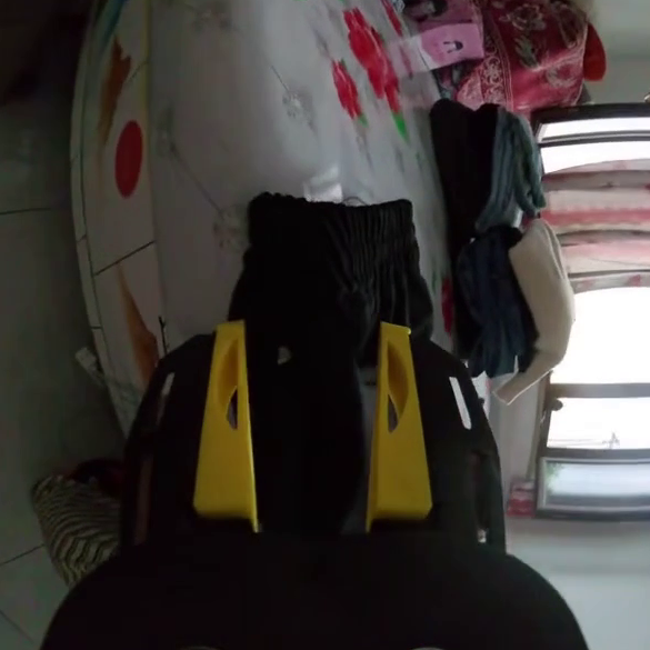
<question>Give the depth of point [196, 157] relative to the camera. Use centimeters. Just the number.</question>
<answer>20.0</answer>
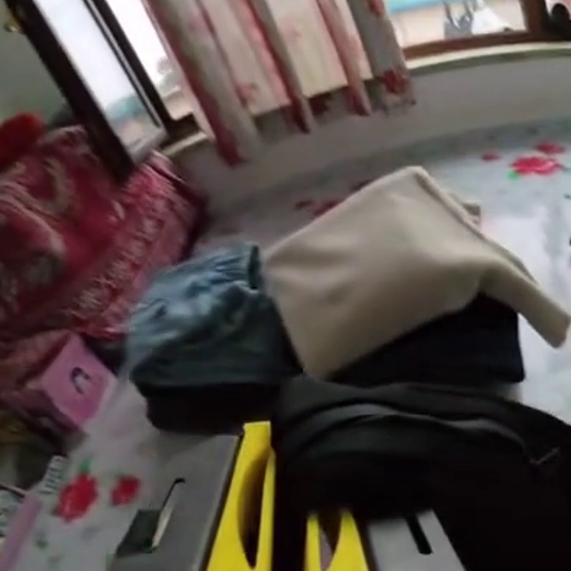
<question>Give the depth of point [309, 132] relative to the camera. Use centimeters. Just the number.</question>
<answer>167.6</answer>
